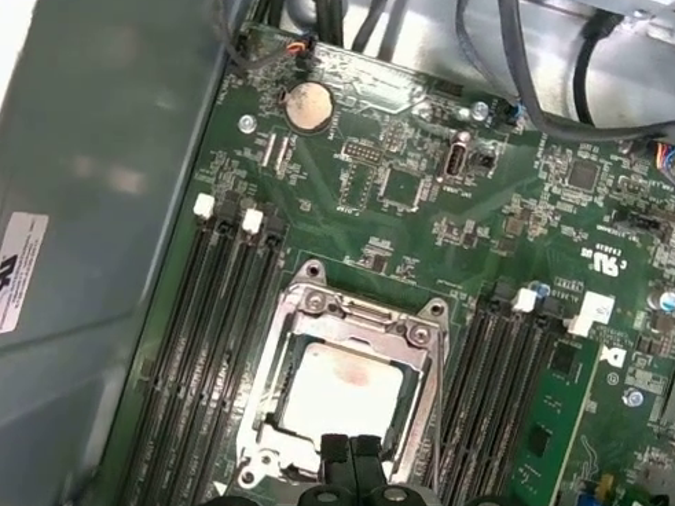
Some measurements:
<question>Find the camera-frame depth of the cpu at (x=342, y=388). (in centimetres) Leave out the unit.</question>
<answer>22.7</answer>
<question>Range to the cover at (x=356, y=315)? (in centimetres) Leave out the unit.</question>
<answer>23.0</answer>
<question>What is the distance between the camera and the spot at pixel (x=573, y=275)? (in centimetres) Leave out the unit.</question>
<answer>23.9</answer>
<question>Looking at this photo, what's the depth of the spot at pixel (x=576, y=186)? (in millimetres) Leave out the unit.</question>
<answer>239</answer>
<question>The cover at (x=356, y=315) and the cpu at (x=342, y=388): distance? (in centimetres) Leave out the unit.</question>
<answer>3.1</answer>
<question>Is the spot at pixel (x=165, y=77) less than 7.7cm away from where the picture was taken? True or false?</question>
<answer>false</answer>
